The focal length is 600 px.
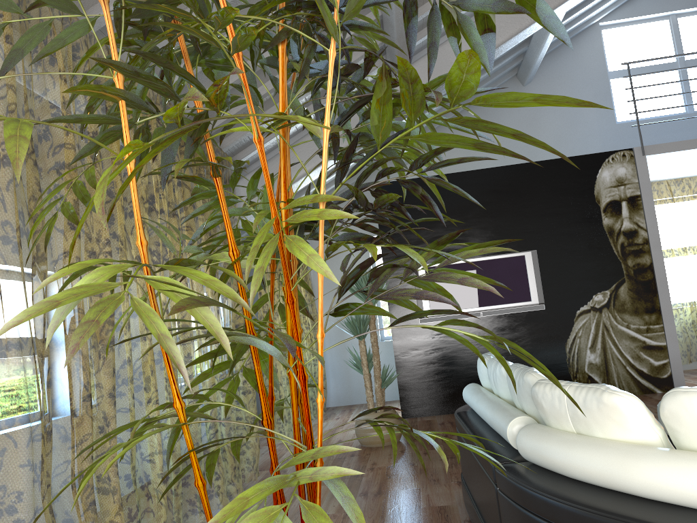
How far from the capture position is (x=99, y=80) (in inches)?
282

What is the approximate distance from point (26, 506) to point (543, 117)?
25.0 feet

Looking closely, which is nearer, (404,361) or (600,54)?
(404,361)

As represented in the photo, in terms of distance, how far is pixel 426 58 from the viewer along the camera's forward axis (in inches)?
206

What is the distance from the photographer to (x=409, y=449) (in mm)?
4913

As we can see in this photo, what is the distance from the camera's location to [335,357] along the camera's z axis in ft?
27.3

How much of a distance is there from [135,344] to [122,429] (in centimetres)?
632

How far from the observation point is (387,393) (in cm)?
819

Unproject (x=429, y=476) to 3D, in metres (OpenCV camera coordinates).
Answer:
(0.54, 1.42, 3.98)

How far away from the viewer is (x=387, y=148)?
1137 mm

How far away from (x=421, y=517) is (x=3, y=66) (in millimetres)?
2833

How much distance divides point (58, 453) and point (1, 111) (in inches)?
145

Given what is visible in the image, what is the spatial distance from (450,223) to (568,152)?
269 centimetres

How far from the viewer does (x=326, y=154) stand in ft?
2.93

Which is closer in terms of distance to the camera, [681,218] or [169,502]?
[169,502]

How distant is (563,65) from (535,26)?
11.3ft

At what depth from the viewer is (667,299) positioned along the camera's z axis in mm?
6335

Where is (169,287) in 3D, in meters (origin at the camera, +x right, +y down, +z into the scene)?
(-0.24, 0.03, 0.79)

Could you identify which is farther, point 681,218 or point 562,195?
point 681,218

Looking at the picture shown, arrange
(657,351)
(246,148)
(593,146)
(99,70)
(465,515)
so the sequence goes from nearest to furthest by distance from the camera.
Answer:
(99,70) < (465,515) < (246,148) < (657,351) < (593,146)

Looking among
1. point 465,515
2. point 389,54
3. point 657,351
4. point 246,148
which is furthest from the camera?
point 657,351

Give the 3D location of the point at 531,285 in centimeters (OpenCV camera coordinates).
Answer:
(196, 26, 645)

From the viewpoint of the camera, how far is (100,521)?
5956 mm
